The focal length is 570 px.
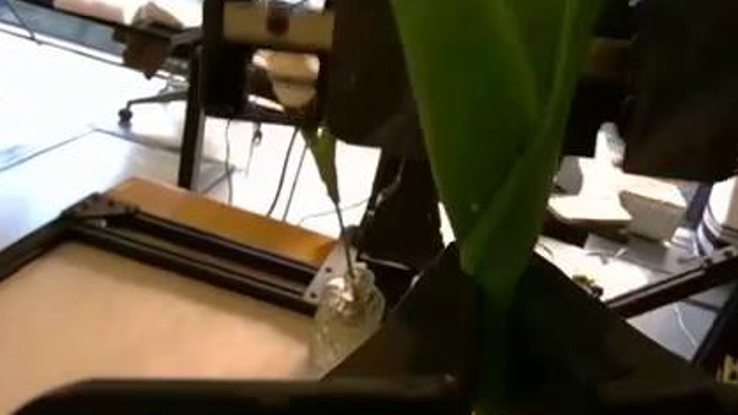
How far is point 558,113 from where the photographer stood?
85mm

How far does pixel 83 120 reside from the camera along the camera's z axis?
279.5 centimetres

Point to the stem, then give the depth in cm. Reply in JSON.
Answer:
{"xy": [488, 112], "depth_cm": 8.5}

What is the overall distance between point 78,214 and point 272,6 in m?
0.625

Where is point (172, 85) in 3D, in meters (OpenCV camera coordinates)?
(-1.028, -0.647, 3.115)

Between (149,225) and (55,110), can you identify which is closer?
(149,225)

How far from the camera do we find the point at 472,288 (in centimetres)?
8.3

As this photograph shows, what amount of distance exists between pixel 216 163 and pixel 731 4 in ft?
8.539

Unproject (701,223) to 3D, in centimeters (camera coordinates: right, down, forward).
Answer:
(192.6, 9.7, 311.8)

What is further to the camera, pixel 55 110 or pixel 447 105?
pixel 55 110

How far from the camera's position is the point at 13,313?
57.4 centimetres

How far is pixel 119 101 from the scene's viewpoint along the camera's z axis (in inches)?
121.17

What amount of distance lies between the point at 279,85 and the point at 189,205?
25.78 inches

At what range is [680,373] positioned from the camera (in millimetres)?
58

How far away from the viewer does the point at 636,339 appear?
0.065 metres

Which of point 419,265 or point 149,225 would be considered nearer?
point 419,265

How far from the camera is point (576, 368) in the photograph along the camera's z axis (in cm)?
6.1

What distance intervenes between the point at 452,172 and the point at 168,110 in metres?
3.168
